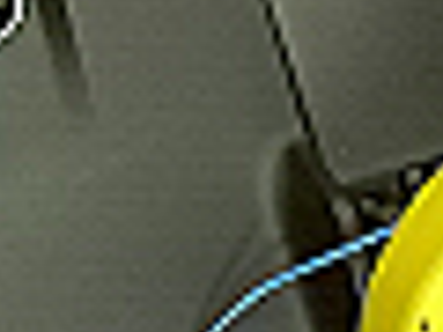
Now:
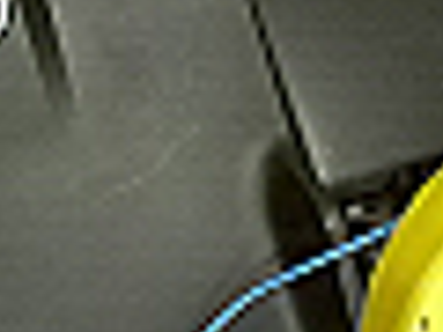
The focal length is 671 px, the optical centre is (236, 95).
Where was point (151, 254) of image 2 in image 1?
[164, 248]
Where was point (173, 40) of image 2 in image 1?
[188, 35]
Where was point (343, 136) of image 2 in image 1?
[354, 130]
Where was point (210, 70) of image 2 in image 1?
[224, 65]
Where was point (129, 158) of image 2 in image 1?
[143, 152]
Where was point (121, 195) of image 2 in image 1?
[135, 189]
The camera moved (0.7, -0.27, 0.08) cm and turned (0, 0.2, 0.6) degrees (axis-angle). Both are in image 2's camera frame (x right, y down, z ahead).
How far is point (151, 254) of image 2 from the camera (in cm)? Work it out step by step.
In image 1: (164, 248)
Lens distortion: small
Without the rotation = (164, 248) rotated by (0, -0.2, -0.6) degrees = (163, 249)
Parallax in x = 163 - 151 = 12 px
Pixels from centre = 163 - 236 = -73 px
Depth = (focal length · move right - pixels from centre · move ahead) / parallax = (671 · 0.7 - (-73) · 0.08) / 12 = (469.7 - (-5.84)) / 12 = 475.54 / 12 = 39.6 cm
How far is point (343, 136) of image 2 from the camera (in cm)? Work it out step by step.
In image 1: (354, 130)
Lens distortion: small
Without the rotation = (354, 130) rotated by (0, -0.2, -0.6) degrees = (352, 129)
Parallax in x = 352 - 343 = 9 px, too small to triangulate
Depth ≈ 46.8 cm
